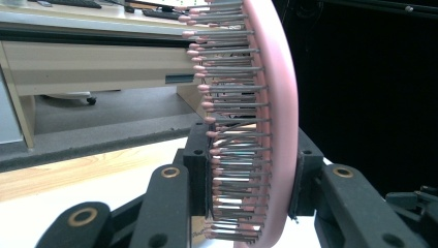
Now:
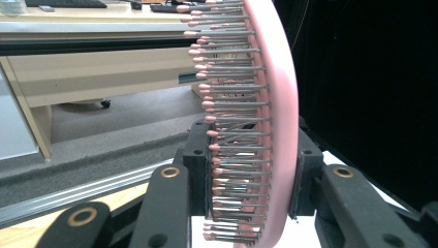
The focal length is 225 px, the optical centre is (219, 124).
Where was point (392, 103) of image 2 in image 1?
[351, 107]
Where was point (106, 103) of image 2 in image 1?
[92, 100]
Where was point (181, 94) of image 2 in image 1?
[165, 96]
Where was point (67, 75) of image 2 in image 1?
[59, 68]
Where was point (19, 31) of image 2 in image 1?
[18, 21]
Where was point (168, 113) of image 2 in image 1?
[153, 112]
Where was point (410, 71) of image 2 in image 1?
[364, 80]
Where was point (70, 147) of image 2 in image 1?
[55, 138]
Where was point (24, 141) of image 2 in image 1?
[9, 128]
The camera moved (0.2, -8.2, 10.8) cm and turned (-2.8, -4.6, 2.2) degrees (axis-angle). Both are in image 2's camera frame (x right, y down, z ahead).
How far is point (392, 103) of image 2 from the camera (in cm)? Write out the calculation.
Match in image 1: (351, 107)
Lens distortion: small
Corrected for the turn = (351, 107) rotated by (2.8, 4.6, -2.2) degrees = (376, 89)
Parallax in x = 376 − 392 = -16 px
Pixels from centre = 376 − 219 = 157 px
Depth = (focal length × move right − pixels from centre × move ahead) / parallax = (225 × 0.2 − 157 × 10.8) / (-16) = (45 − 1695.6) / (-16) = -1650.6 / (-16) = 103.2 cm
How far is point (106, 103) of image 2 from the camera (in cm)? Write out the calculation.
Match in image 1: (92, 100)
Lens distortion: small
Corrected for the turn = (92, 100) rotated by (2.8, 4.6, -2.2) degrees = (113, 94)
Parallax in y = 94 − 103 = -9 px, too small to triangulate
Depth by eye ≈ 174.5 cm
